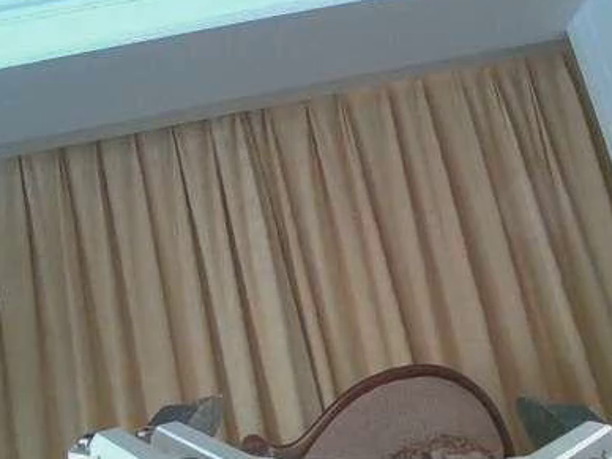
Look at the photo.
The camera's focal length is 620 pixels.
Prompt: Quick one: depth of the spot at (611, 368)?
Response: 2.50 m

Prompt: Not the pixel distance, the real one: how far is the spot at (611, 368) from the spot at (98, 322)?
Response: 2.15 m

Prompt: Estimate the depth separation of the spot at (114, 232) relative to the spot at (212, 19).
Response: 0.65 m

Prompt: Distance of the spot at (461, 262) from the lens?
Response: 2.60 m

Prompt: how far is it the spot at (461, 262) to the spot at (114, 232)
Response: 1.48 m

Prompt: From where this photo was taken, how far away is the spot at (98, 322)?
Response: 2.57 m

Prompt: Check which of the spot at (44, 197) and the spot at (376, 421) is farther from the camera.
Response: the spot at (44, 197)

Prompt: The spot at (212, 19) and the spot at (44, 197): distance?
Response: 1.20 m

